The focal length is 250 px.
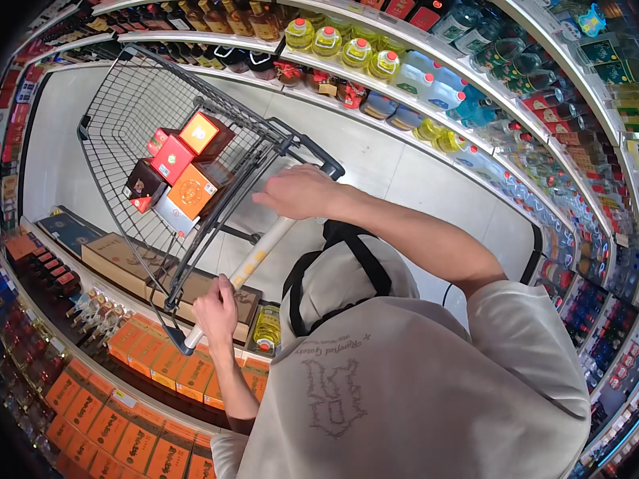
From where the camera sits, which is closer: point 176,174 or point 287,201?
point 287,201

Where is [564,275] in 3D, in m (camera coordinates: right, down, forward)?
(1.745, 0.262, 1.084)

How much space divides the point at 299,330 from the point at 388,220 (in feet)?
0.88

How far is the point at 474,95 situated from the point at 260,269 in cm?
146.8

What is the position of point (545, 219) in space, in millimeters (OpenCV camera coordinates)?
(1527, -138, 1133)

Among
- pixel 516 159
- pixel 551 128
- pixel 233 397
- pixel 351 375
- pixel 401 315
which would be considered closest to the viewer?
pixel 351 375

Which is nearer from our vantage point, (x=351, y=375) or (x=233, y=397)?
(x=351, y=375)

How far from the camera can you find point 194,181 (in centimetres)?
58.3

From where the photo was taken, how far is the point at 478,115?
698mm

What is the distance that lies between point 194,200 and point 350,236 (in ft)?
1.40

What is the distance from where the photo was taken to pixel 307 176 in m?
0.33

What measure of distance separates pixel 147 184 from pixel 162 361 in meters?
0.70

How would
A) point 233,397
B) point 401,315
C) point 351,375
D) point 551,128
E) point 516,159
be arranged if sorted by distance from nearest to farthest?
point 351,375 < point 401,315 < point 233,397 < point 551,128 < point 516,159

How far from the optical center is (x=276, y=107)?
1174 mm

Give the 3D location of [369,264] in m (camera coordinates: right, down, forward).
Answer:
(0.095, 0.048, 0.460)

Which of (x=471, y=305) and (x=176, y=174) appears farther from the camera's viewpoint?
(x=176, y=174)

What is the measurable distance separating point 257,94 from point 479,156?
1.20m

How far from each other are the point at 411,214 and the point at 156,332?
1146 mm

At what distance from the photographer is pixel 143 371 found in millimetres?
678

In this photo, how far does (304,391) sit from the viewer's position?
234 mm

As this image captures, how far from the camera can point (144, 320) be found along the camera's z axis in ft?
2.98

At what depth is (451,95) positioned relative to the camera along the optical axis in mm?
652

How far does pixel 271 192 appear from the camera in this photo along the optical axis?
344 mm
